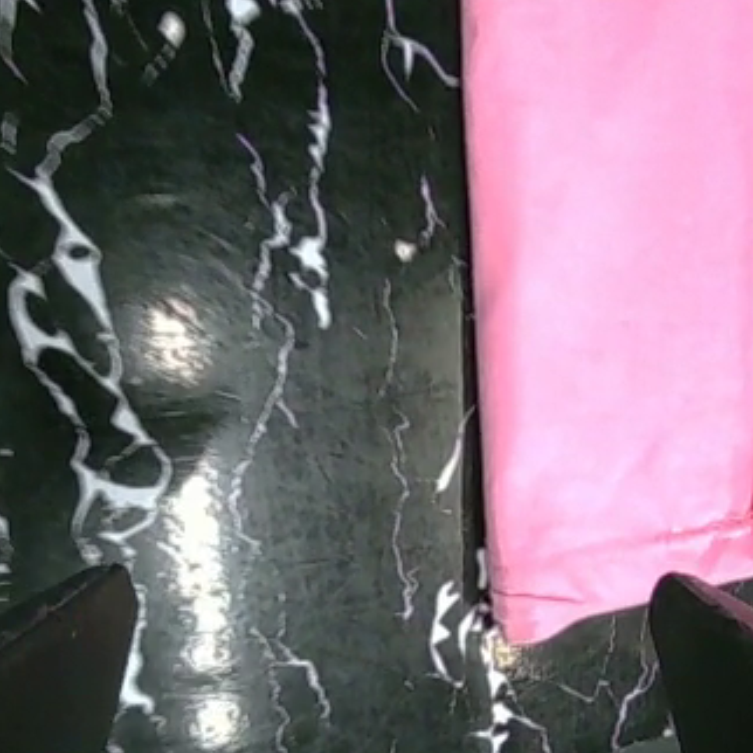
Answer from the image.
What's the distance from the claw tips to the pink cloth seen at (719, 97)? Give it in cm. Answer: The gap from the gripper tips to the pink cloth is around 25.7 centimetres.
